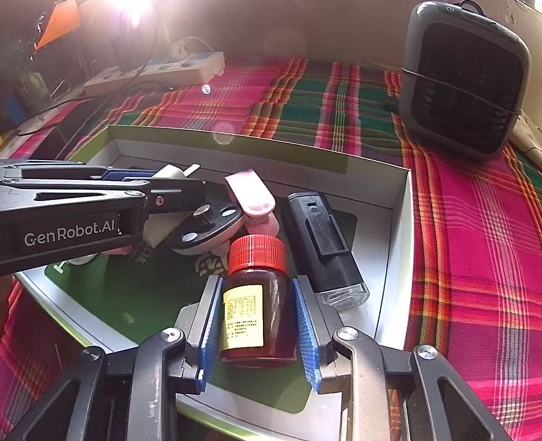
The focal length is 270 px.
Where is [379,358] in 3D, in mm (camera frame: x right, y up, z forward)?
(33, -41, 68)

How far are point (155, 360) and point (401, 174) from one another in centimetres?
14.8

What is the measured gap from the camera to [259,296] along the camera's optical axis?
9.7 centimetres

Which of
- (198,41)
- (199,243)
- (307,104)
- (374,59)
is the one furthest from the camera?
(198,41)

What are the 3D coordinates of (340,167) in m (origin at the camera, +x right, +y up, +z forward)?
(0.041, 0.031, 0.154)

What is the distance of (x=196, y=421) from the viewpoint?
0.069 metres

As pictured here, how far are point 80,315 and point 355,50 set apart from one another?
0.436 metres

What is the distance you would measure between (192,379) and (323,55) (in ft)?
1.376

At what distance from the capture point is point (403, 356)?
73 millimetres

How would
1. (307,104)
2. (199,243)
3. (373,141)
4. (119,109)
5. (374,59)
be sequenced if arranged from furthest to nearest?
(374,59) > (119,109) > (307,104) > (373,141) > (199,243)

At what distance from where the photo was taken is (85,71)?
17.50 inches

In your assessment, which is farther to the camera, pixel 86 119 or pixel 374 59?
pixel 374 59

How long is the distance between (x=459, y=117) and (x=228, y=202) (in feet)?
0.665

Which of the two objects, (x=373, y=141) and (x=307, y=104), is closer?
(x=373, y=141)

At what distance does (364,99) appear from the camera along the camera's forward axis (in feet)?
0.881

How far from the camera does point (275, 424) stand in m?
0.093

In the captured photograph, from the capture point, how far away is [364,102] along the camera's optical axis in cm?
26.4

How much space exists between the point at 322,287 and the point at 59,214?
0.105 meters

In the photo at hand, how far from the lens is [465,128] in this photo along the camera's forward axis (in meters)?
0.177

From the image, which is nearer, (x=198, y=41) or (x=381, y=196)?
(x=381, y=196)

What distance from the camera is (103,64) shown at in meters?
0.435

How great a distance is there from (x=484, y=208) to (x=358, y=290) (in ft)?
0.484

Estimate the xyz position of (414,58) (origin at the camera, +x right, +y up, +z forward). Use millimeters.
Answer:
(122, 132, 170)
